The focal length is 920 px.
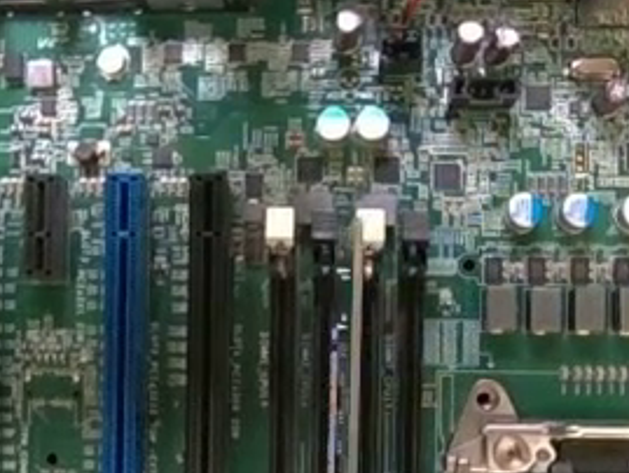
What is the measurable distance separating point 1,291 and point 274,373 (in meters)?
0.07

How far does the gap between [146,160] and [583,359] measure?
0.12 metres

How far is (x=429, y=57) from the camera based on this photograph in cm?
23.5

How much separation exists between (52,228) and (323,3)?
8.7 centimetres

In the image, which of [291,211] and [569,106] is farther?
[569,106]

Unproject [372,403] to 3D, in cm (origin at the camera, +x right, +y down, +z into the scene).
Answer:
(1.4, 4.1, 22.0)

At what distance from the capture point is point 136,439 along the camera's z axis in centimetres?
21.6

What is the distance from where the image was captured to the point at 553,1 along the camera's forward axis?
236mm

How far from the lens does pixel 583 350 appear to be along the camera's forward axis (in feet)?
0.74

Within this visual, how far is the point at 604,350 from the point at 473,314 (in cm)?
3.3

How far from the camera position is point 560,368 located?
22.4 centimetres

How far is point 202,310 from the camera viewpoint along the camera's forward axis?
0.722 ft

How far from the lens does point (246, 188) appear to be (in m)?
0.23

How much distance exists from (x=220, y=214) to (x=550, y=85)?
3.41 inches

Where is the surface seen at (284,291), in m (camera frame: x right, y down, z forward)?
(-0.008, 0.014, 0.223)

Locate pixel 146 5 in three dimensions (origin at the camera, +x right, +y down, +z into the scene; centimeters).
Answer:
(-4.2, -5.7, 23.7)

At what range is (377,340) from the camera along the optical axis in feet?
0.73

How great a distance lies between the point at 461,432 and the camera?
0.22 m
